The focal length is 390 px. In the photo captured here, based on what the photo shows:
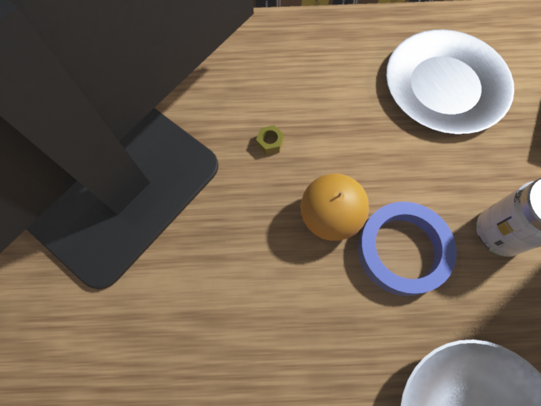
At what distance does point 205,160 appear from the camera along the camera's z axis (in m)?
0.499

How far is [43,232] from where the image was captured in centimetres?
46.8

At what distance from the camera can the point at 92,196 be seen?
48.4 centimetres

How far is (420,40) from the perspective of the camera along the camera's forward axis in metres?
0.559

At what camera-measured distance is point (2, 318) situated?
17.47 inches

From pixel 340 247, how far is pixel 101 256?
0.283 meters

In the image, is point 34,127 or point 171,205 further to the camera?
point 171,205

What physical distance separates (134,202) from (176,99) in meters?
0.162

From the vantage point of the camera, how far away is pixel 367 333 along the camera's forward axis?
0.435 meters

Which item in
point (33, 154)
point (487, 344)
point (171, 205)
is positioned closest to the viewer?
point (33, 154)

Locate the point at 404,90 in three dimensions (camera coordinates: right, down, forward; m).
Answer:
(0.183, -0.154, 0.533)

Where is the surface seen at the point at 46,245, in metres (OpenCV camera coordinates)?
(-0.266, 0.050, 0.463)

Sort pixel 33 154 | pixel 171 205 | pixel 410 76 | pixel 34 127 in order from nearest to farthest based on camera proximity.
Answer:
pixel 34 127 → pixel 33 154 → pixel 171 205 → pixel 410 76

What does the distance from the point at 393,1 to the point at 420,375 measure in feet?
2.796

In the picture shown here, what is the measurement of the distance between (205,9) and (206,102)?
14.4 cm

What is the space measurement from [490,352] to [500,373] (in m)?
0.027

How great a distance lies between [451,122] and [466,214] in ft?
0.409

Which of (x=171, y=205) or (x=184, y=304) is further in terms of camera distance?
(x=171, y=205)

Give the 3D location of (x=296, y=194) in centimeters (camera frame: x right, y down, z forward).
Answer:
(3.3, -1.1, 49.3)

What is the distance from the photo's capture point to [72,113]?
0.320m

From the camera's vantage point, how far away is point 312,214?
42.3 centimetres

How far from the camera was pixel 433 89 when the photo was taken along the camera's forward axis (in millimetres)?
541
